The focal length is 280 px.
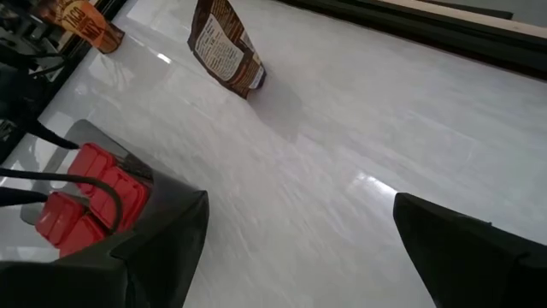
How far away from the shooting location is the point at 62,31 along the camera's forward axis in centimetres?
65.3

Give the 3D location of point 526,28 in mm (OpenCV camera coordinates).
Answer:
(205, -104, 225)

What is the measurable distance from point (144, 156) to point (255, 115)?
0.185 metres

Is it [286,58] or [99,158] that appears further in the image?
[286,58]

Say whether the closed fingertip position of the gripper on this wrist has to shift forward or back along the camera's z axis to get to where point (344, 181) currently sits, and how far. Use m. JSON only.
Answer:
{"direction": "forward", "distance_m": 0.154}

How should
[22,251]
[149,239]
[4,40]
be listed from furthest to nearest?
[4,40] > [22,251] > [149,239]

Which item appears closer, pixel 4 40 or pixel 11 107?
pixel 11 107

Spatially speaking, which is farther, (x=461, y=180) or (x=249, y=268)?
(x=249, y=268)

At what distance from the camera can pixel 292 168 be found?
0.954 ft

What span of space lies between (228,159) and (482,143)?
0.251 meters

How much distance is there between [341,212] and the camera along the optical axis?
255mm

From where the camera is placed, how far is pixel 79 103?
530 millimetres

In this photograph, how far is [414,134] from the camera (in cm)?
25.1

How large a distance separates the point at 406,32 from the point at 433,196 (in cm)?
16.9

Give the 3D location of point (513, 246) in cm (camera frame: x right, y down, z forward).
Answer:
(5.5, 2.1, 6.4)

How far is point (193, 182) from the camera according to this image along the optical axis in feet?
1.121

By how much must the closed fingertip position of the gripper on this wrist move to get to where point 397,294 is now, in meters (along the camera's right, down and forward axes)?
(0.084, 0.091, 0.107)

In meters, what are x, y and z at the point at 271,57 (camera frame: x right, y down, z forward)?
(-0.007, -0.126, 0.357)

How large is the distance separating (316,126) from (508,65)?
17.5 centimetres

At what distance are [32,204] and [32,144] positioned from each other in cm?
31.3

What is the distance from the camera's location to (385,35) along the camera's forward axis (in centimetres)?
29.8

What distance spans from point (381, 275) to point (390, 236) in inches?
1.28

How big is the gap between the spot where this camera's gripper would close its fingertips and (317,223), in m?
0.161

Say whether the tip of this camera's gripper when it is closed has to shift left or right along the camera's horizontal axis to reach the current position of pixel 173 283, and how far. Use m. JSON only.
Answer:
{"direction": "left", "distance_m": 0.040}

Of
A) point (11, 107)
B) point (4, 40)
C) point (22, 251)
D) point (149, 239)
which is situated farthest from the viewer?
point (4, 40)

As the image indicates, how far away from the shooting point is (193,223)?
0.294 ft

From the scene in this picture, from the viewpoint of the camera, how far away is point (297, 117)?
0.309 meters
